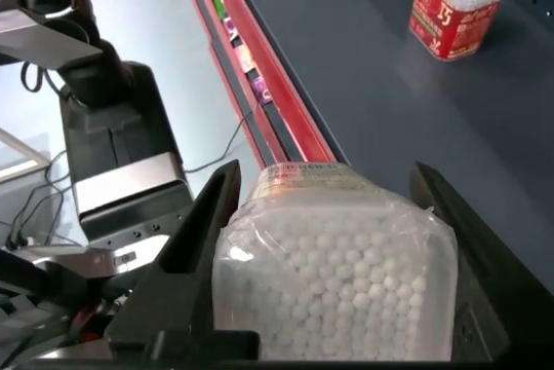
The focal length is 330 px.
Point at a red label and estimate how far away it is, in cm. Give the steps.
Pixel: (449, 30)
Edge pixels: (411, 29), (485, 31)
Size in the image = √((485 − 411)² + (31 − 29)²) = 74 px
True size ≈ 7.9 cm
Depth = focal length × true size / size in the image = 330 × 7.9 / 74 = 35.2 cm
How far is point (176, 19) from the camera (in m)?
1.736
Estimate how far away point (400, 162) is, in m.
0.320
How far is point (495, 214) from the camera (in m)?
0.291
